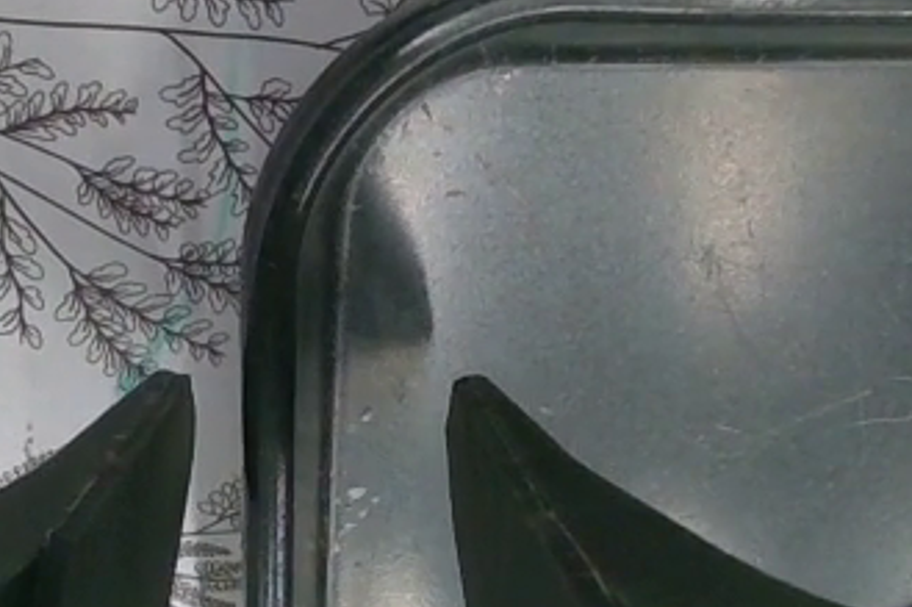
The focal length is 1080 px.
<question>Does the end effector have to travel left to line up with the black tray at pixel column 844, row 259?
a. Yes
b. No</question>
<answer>b.</answer>
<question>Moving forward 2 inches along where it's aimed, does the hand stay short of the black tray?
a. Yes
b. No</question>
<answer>b.</answer>
